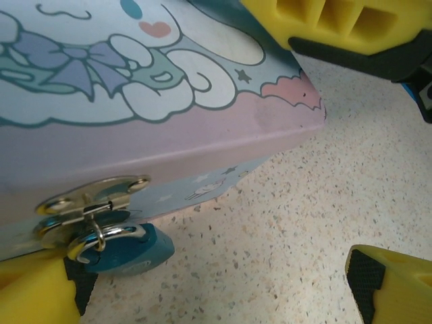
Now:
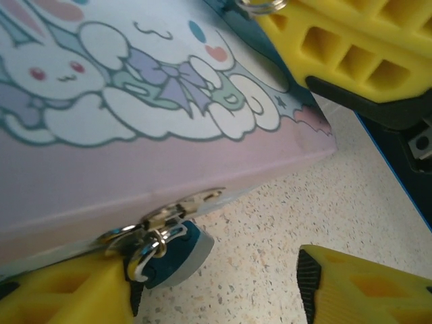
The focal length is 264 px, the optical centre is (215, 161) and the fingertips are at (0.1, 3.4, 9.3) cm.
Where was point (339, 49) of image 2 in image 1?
[316, 3]
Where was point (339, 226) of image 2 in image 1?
[366, 186]
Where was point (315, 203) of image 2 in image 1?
[337, 165]
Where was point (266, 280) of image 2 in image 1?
[283, 244]
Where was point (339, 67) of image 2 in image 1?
[319, 22]
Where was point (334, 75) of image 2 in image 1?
[316, 32]
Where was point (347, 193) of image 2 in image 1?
[376, 151]
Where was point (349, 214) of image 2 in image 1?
[378, 173]
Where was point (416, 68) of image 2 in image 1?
[402, 10]
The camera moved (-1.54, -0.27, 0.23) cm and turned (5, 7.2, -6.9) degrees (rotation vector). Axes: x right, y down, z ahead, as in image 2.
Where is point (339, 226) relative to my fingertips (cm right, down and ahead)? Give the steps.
Match in image 1: (366, 186)
Lens distortion: small
Corrected for the turn = (366, 186) rotated by (-5, -7.2, 6.9) degrees = (321, 223)
Parallax in x = 321 - 339 = -18 px
Pixels from centre = 321 - 215 = 106 px
Depth = (focal length * move right - pixels from centre * move ahead) / parallax = (264 * (-1.54) - 106 * 0.23) / (-18) = (-406.56 - 24.38) / (-18) = -430.94 / (-18) = 23.9 cm
Right of the camera = (x - centre x) * depth / focal length = (339 - 215) * 23.9 / 264 = 11.2 cm
Down from the camera = (y - centre y) * depth / focal length = (226 - 161) * 23.9 / 264 = 5.9 cm
Offset = (right, down, depth) - fingertips = (11.2, 5.9, 23.9) - (0.1, 3.4, 9.3) = (11.1, 2.5, 14.6) cm
Is that point where the fingertips would close? no
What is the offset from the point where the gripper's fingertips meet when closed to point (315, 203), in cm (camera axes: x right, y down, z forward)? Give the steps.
Match in image 1: (337, 165)
Lens distortion: small
Corrected for the turn = (337, 165) rotated by (-5, -7.2, 6.9) degrees = (297, 199)
Parallax in x = 297 - 315 = -18 px
Pixels from centre = 297 - 215 = 82 px
Depth = (focal length * move right - pixels from centre * move ahead) / parallax = (264 * (-1.54) - 82 * 0.23) / (-18) = (-406.56 - 18.86) / (-18) = -425.42 / (-18) = 23.6 cm
Right of the camera = (x - centre x) * depth / focal length = (315 - 215) * 23.6 / 264 = 8.9 cm
Down from the camera = (y - centre y) * depth / focal length = (203 - 161) * 23.6 / 264 = 3.8 cm
Offset = (right, down, depth) - fingertips = (8.9, 3.8, 23.6) - (0.1, 3.4, 9.3) = (8.8, 0.4, 14.3) cm
Is that point where the fingertips would close? no
